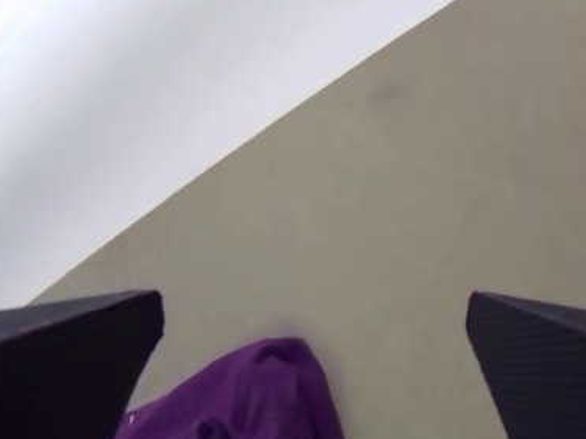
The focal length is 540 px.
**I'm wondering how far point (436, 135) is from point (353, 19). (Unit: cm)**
about 15.6 cm

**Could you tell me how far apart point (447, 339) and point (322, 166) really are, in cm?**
about 15.7 cm

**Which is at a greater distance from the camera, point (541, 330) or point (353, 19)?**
point (353, 19)

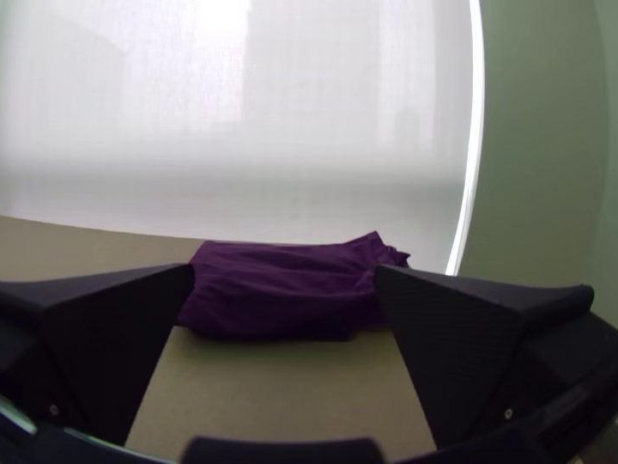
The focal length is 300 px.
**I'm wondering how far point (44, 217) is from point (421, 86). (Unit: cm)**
about 98.8 cm

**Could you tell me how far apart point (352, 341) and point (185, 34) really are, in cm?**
about 61.9 cm

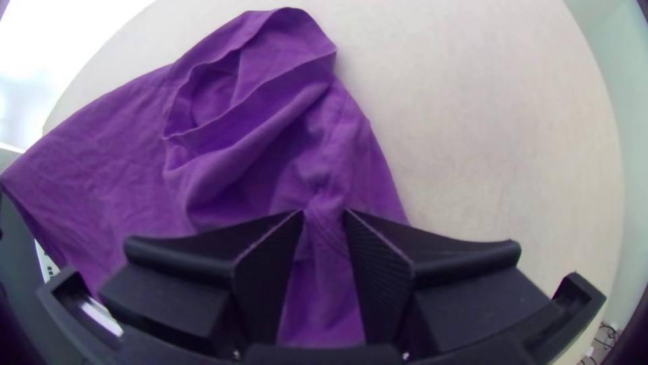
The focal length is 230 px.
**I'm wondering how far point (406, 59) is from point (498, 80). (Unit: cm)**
about 8.0 cm

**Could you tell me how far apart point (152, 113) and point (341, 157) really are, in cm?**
about 16.2 cm

